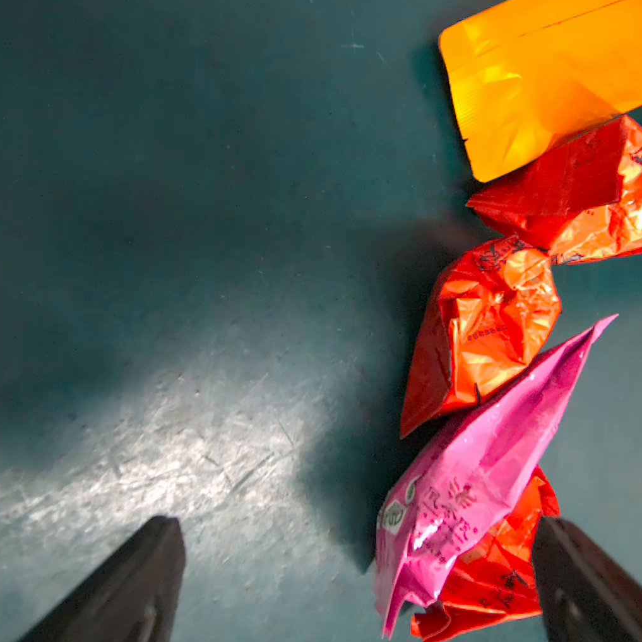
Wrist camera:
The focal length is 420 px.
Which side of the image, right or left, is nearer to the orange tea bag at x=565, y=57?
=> right
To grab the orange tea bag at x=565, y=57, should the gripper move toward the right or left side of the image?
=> right
